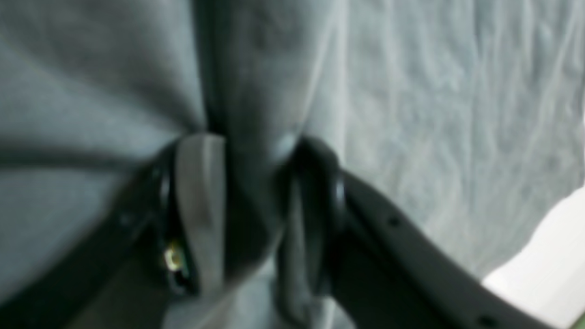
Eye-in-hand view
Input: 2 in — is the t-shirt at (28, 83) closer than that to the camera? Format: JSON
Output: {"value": false}
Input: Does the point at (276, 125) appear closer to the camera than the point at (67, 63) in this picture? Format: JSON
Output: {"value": false}
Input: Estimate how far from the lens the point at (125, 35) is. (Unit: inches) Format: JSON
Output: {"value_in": 3.5}
